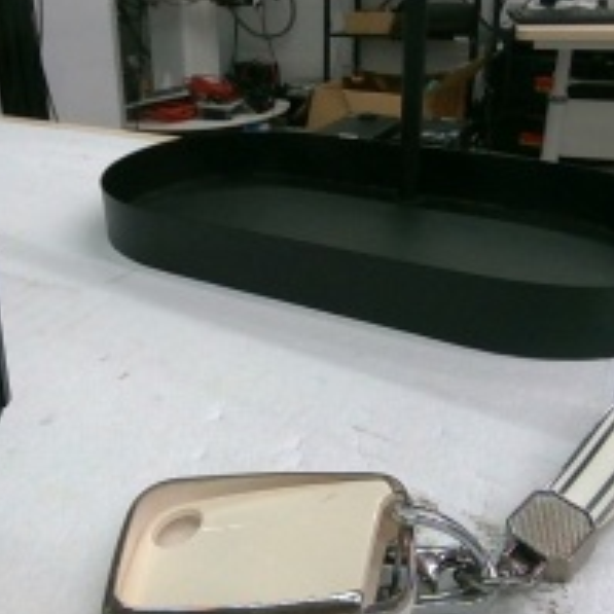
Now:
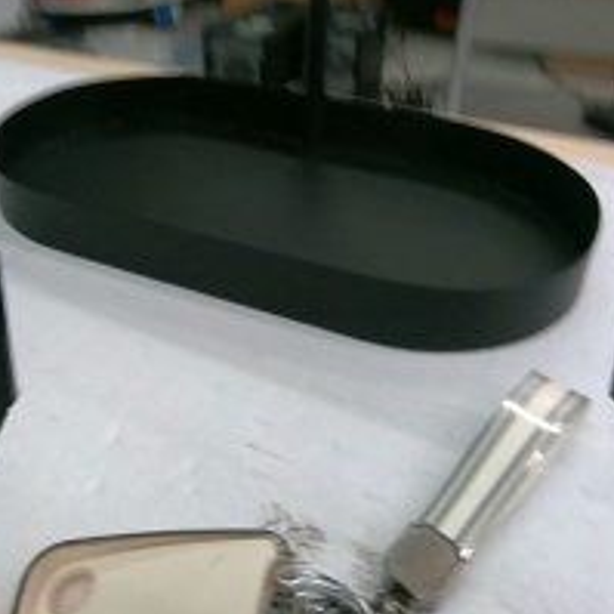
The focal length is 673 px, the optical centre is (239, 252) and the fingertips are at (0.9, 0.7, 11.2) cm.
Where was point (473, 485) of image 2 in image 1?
[597, 463]
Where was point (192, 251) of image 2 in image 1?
[295, 261]
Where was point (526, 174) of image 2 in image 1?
out of view
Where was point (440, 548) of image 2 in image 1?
[567, 513]
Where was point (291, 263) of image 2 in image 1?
[394, 267]
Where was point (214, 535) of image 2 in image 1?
[326, 477]
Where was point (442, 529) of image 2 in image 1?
[568, 497]
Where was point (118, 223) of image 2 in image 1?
[223, 237]
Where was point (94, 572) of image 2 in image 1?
[200, 511]
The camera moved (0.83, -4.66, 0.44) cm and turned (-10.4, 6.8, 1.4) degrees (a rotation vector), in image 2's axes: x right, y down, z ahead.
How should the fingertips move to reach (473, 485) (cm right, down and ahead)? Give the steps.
Match in image 1: (597, 463)
Lens distortion: small
Without the rotation = (597, 463) rotated by (10.4, -6.8, -1.4) degrees = (492, 320)
Parallax in y = 320 - 485 = -165 px
Pixels from centre = 320 - 252 = 68 px
Depth = (focal length × move down - pixels from centre × move ahead) / parallax = (673 × (-4.66) - 68 × 0.44) / (-165) = (-3136.18 - 29.92) / (-165) = -3166.1 / (-165) = 19.2 cm
Right of the camera = (x - centre x) × depth / focal length = (473 - 239) × 19.2 / 673 = 6.7 cm
Down from the camera = (y - centre y) × depth / focal length = (485 - 252) × 19.2 / 673 = 6.6 cm
From the fingertips = (right, down, depth) - fingertips = (6.7, 6.6, 19.2) - (0.9, 0.7, 11.2) = (5.8, 5.9, 8.0) cm
Would the fingertips close on that exact spot? no
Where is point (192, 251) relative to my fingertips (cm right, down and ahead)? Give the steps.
Match in image 1: (295, 261)
Lens distortion: small
Without the rotation = (295, 261) rotated by (10.4, -6.8, -1.4) degrees = (214, 137)
Parallax in y = 137 - 251 = -114 px
Pixels from centre = 137 - 252 = -115 px
Depth = (focal length × move down - pixels from centre × move ahead) / parallax = (673 × (-4.66) - (-115) × 0.44) / (-114) = (-3136.18 - (-50.6)) / (-114) = -3085.58 / (-114) = 27.1 cm
Right of the camera = (x - centre x) × depth / focal length = (192 - 239) × 27.1 / 673 = -1.9 cm
Down from the camera = (y - centre y) × depth / focal length = (251 - 252) × 27.1 / 673 = 0.0 cm
From the fingertips = (right, down, depth) - fingertips = (-1.9, 0.0, 27.1) - (0.9, 0.7, 11.2) = (-2.8, -0.7, 15.9) cm
Would the fingertips close on that exact spot? no
